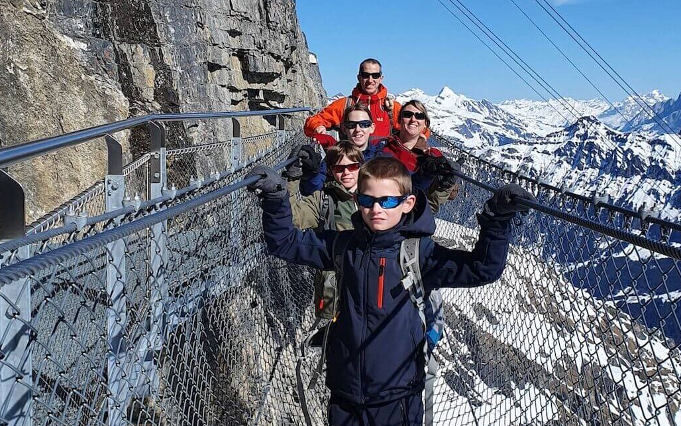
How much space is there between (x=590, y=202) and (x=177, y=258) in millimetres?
2255

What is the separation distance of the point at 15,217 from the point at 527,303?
5.42 m

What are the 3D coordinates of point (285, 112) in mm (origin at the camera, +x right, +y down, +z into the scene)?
(-804, -1481, 8660)

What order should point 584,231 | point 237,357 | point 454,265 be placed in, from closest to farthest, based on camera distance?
1. point 454,265
2. point 584,231
3. point 237,357

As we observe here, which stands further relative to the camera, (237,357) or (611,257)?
(237,357)

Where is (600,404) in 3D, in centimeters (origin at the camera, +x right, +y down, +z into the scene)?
(125, 91, 289)

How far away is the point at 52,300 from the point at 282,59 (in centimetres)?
1864

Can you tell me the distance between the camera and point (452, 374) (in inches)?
219

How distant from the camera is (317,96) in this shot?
27.9 meters

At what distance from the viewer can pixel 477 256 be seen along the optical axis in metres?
2.52

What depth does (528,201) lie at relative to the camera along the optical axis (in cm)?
234

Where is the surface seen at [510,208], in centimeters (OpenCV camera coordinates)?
(68, -2, 237)

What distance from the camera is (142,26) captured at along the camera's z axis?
13069 millimetres

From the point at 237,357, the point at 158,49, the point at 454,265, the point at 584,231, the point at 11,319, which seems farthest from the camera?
the point at 158,49

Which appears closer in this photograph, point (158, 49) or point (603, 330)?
point (603, 330)

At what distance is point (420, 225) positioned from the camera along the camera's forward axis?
8.44 ft

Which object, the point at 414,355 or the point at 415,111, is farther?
the point at 415,111

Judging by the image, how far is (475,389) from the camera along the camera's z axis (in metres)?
4.74

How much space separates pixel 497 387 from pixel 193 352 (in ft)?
9.28

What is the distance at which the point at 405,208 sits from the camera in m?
2.61

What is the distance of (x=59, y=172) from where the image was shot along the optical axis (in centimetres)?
1183

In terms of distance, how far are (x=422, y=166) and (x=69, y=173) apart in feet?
31.5

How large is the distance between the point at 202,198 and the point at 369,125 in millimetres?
2124
